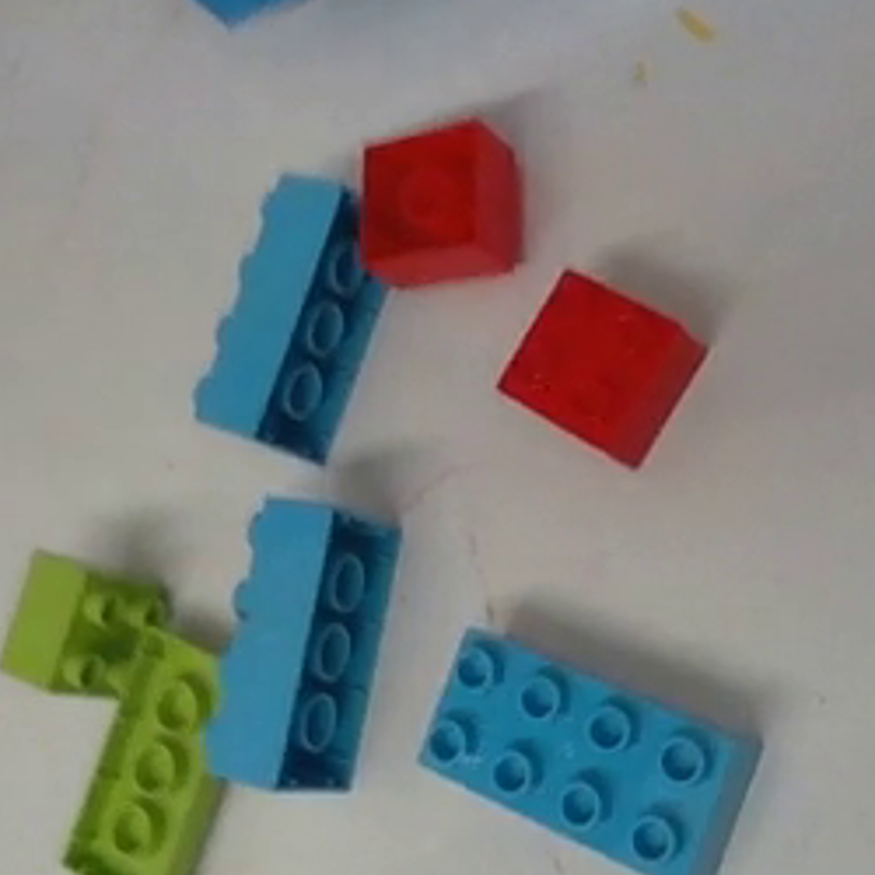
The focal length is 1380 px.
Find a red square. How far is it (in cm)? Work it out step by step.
Location: (603, 365)
Edges: (532, 324), (674, 407)
Apparent size = sqrt((674 - 532)^2 + (407 - 324)^2) = 164 px
True size: about 3.5 cm
Depth = focal length * true size / apparent size = 1380 * 3.5 / 164 = 29.5 cm
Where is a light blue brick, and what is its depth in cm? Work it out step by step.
Location: (582, 754)
Edges: (438, 702), (733, 821)
Apparent size = sqrt((733 - 438)^2 + (821 - 702)^2) = 318 px
True size: about 6.5 cm
Depth = focal length * true size / apparent size = 1380 * 6.5 / 318 = 28.2 cm
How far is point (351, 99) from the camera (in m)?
0.362
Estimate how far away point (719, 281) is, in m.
0.304
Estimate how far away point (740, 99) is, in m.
0.310
